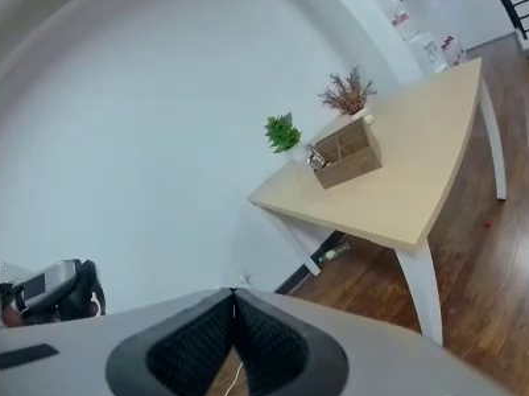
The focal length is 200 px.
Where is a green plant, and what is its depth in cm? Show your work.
Position in the image: (280, 133)
Endpoints: (277, 116), (289, 148)
Size in pixels = √((289 - 277)² + (148 - 116)²) = 34 px
Real size ≈ 18.3 cm
Depth = focal length · real size / size in pixels = 200 · 18.3 / 34 = 107.6 cm
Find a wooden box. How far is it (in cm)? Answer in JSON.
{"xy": [348, 153], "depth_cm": 55.9}
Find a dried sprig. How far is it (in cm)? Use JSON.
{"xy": [346, 94], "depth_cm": 73.9}
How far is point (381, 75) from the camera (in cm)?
128.2
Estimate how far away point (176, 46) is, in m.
1.106
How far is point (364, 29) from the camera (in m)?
1.128
